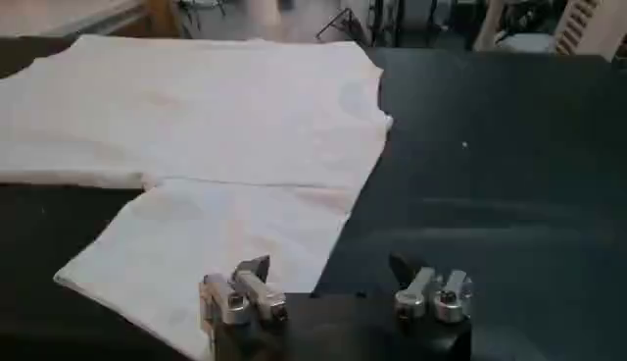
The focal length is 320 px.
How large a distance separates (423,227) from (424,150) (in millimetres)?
122

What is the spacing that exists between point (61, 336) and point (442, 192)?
1.069 ft

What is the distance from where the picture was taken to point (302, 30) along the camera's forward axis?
11.609ft

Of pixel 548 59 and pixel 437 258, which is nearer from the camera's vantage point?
pixel 437 258

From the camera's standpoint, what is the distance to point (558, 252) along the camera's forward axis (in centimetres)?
25.6

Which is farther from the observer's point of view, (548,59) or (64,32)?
(64,32)

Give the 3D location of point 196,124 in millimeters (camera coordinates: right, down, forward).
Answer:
(-153, -78, 408)

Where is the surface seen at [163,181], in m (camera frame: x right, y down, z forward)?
(-0.153, -0.003, 0.317)

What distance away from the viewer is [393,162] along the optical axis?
0.352 m

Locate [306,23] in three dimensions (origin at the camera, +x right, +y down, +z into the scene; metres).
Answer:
(-0.116, -1.915, 3.773)

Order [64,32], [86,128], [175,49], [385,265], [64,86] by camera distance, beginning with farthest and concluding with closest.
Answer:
[64,32] > [175,49] > [64,86] > [86,128] > [385,265]

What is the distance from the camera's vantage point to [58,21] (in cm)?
81.5

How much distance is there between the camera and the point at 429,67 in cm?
55.6

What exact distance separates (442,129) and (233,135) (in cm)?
26.0

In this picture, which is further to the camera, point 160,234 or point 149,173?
point 149,173

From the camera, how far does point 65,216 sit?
0.295m

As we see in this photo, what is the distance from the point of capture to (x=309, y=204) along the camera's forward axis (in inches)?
11.75

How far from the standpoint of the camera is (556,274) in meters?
0.241

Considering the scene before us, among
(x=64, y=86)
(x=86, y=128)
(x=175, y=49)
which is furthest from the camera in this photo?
(x=175, y=49)

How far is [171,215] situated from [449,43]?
358.8 centimetres

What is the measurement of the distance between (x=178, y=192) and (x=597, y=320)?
1.138 feet

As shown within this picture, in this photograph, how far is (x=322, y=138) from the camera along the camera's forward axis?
38.3 centimetres

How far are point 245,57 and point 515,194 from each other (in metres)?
0.501
